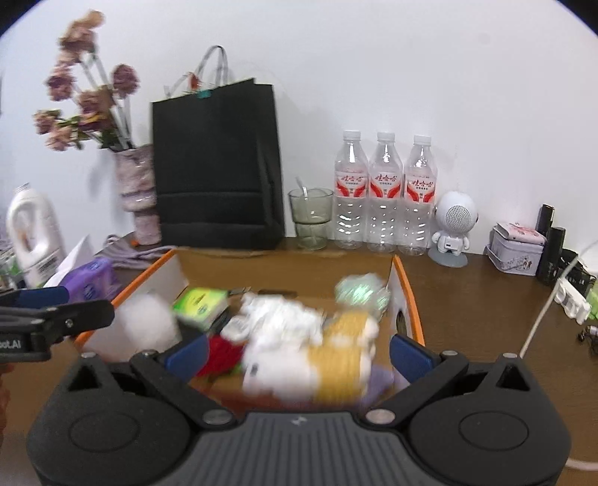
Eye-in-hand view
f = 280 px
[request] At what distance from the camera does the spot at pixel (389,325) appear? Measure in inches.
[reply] The camera is 13.2in from the spot at pixel (389,325).
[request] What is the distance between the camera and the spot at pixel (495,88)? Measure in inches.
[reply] Estimated at 13.6in.
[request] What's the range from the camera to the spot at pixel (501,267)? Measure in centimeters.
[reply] That's 44.2cm.
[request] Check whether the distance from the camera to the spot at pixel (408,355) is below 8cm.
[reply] No
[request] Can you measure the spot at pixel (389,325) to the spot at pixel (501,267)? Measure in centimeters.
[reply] About 30.8cm, straight-line.
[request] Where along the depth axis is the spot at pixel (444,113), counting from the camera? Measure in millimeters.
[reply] About 410mm.
